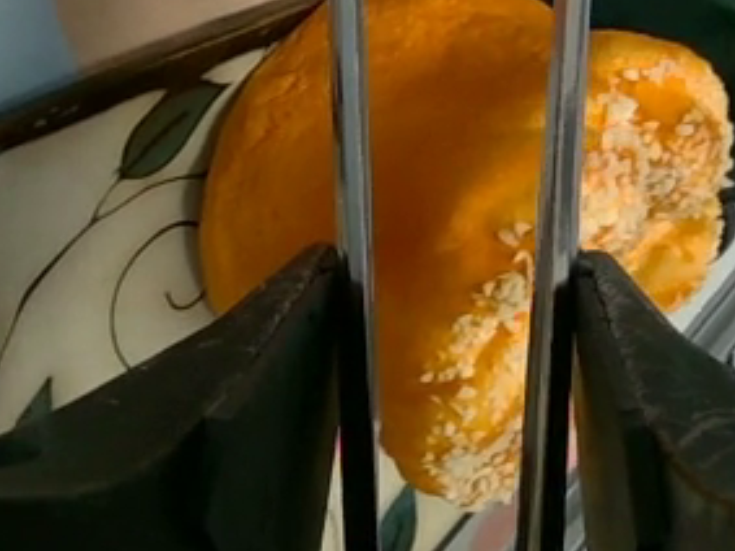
From the lens, the spot at pixel (19, 58) is about 8 inches away.
The extra depth of the spot at pixel (435, 489) over the spot at pixel (310, 409) is 4 inches.
The distance from the camera to the spot at pixel (63, 297) comes out to 9 inches.
Going straight from the spot at pixel (310, 409) to the spot at pixel (63, 297) covers 4 inches.
